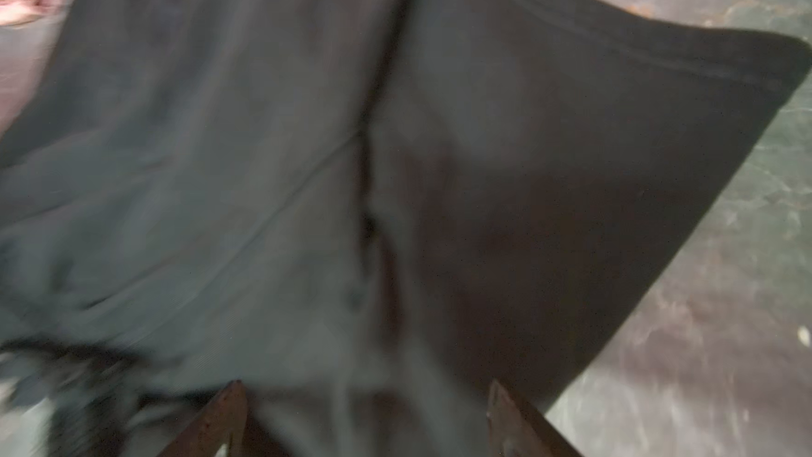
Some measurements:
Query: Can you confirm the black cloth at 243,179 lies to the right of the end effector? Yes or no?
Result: No
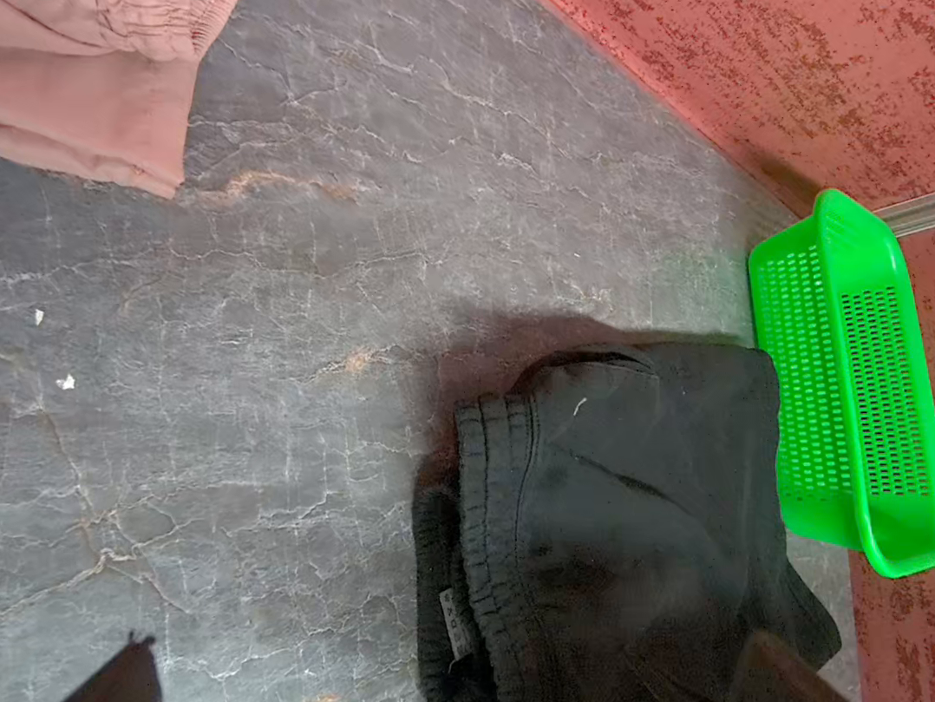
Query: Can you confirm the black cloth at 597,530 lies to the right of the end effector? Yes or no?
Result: Yes
